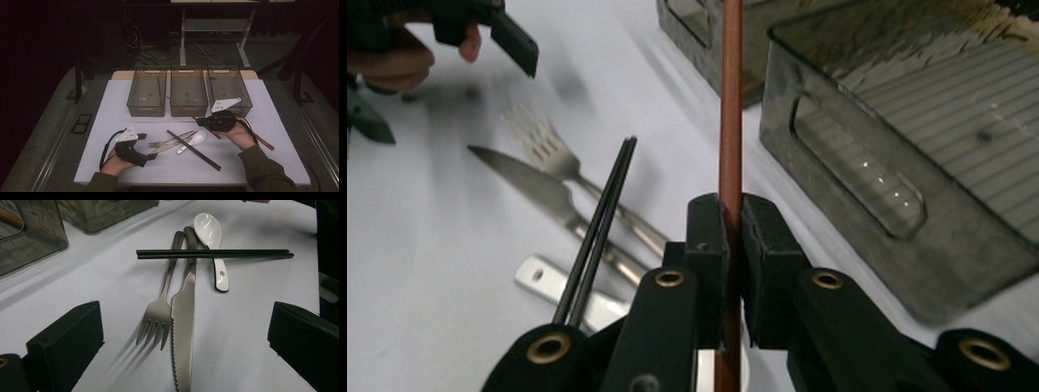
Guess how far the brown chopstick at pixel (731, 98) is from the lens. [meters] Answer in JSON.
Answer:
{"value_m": 0.103}
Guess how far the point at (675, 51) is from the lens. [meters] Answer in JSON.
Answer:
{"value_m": 0.315}
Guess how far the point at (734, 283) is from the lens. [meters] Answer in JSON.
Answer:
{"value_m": 0.086}
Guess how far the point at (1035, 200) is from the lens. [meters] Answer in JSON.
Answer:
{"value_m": 0.200}
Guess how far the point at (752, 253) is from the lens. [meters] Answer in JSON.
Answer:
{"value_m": 0.079}
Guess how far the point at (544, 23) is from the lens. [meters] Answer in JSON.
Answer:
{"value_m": 0.361}
